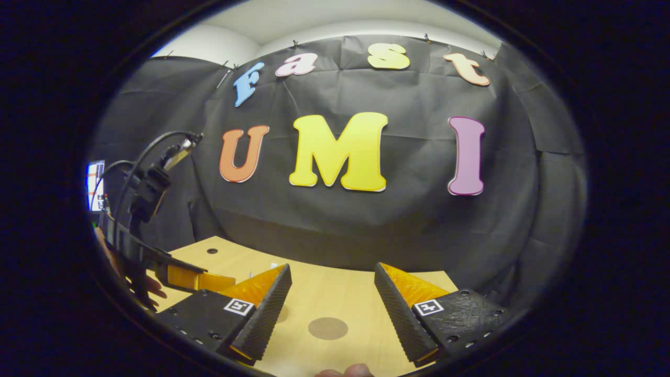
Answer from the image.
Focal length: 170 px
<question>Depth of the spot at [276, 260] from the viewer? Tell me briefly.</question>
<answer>I'd say 589 mm.</answer>
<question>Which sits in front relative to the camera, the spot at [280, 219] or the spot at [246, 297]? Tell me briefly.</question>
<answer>Should be the spot at [246, 297].</answer>
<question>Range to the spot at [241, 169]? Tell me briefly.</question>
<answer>Estimated at 710 mm.</answer>
